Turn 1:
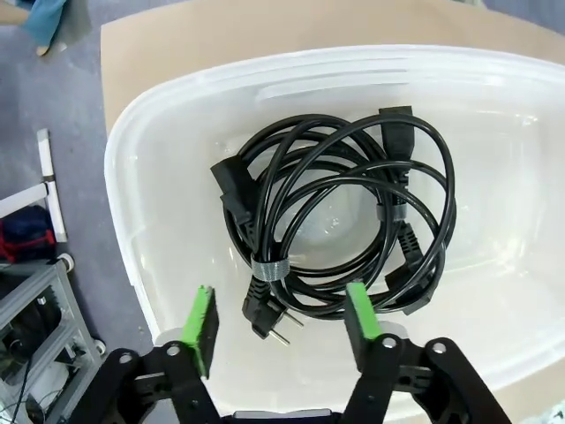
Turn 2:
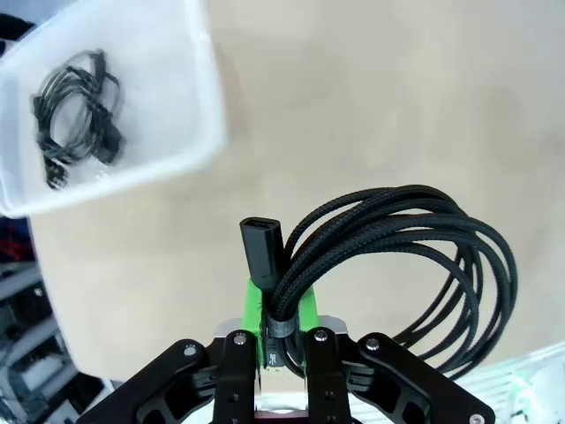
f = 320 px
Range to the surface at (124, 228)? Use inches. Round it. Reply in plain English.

About 16 inches from the camera.

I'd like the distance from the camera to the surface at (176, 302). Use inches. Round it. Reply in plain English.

I'd estimate 17 inches.

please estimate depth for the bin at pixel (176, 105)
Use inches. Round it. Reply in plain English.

The depth is 14 inches.

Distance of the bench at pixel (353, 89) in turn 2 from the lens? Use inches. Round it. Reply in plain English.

I'd estimate 13 inches.

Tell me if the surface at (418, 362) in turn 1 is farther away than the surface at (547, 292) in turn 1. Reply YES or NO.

NO

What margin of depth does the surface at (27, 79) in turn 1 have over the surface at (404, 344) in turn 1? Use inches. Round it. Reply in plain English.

About 36 inches.

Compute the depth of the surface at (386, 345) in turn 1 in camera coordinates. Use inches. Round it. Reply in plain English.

It's roughly 4 inches from the lens.

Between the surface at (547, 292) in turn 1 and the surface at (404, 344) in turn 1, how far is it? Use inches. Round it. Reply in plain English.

Straight line: 9 inches.

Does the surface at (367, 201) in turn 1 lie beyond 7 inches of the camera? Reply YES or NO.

YES

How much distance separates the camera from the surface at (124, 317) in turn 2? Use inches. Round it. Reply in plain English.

Somewhere near 17 inches.

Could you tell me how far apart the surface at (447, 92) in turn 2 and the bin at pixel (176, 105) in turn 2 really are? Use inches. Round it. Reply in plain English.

They're about 13 inches apart.

